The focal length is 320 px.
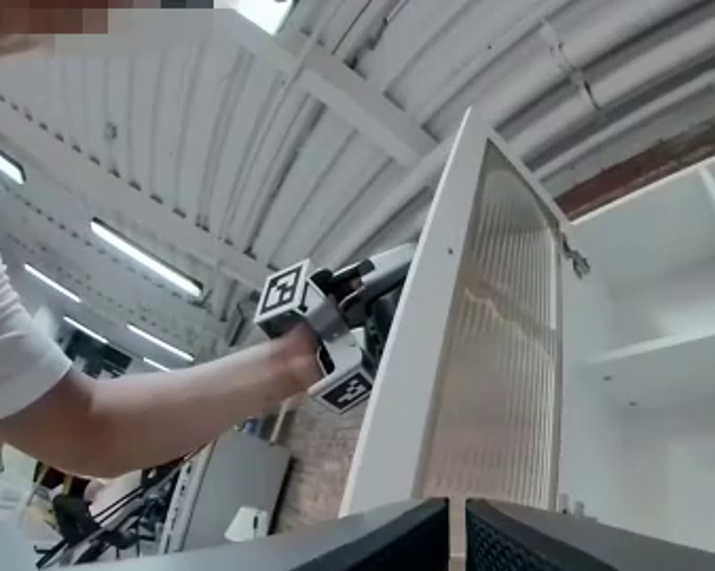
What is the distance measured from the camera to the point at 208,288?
133.22 inches

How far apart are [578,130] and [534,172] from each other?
9.48 inches

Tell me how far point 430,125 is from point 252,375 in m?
1.594

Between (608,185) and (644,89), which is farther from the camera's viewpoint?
(608,185)

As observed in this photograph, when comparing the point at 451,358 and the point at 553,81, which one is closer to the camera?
the point at 451,358

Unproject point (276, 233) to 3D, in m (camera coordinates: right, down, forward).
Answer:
(-0.653, -0.414, 2.687)

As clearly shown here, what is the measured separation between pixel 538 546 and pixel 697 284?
0.726 m

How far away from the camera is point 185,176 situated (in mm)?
2478

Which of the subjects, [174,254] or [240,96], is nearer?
[240,96]

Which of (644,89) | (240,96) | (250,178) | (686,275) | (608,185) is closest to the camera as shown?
(686,275)

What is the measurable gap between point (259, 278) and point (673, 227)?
304.0 cm

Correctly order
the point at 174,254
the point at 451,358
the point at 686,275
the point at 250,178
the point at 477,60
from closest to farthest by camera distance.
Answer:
the point at 451,358 → the point at 686,275 → the point at 477,60 → the point at 250,178 → the point at 174,254

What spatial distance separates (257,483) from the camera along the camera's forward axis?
188.8cm

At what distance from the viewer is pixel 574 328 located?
0.417 meters

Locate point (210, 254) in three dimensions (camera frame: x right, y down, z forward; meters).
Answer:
(-1.306, -0.287, 2.945)

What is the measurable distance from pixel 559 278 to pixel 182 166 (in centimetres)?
268.7

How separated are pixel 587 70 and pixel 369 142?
3.795 feet

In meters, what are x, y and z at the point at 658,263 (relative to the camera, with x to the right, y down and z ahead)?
(0.614, -0.074, 0.482)

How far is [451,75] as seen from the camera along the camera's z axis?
1313 millimetres

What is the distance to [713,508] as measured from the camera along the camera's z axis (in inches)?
8.03

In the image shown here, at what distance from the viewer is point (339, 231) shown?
241.7 centimetres

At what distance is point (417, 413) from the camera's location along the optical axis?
240 mm

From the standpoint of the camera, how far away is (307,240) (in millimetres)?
2617
